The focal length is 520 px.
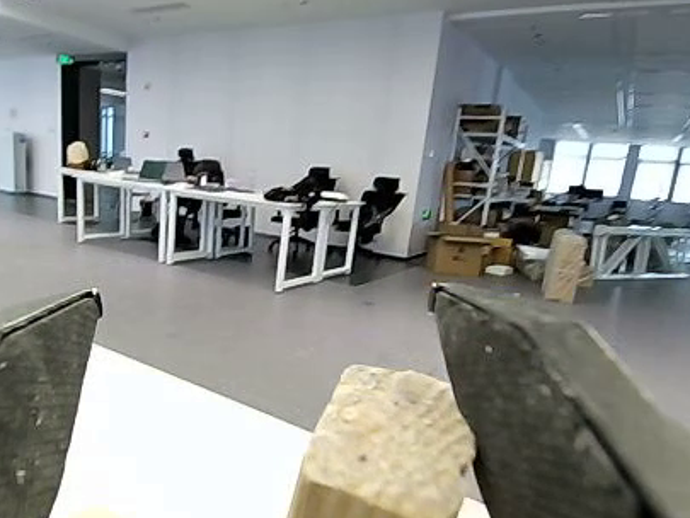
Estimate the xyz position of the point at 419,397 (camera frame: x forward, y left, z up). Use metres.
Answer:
(0.090, -0.012, -0.024)

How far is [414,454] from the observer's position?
0.08 meters

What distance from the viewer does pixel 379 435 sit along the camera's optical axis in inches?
3.27

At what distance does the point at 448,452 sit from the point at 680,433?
0.096ft

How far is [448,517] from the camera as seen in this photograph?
0.07 meters

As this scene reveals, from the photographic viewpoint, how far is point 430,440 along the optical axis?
8.2 cm

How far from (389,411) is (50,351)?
5.5 centimetres

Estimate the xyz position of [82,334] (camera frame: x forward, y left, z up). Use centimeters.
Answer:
(8.6, 4.7, -1.4)

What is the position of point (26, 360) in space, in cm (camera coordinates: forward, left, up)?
(6.6, 4.4, -1.4)

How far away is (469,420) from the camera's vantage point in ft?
0.29

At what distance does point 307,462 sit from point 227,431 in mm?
458

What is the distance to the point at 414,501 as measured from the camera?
7.4cm

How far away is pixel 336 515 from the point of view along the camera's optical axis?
0.250ft

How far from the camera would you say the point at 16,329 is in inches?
2.49

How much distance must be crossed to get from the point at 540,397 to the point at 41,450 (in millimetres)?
69

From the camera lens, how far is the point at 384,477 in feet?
0.25
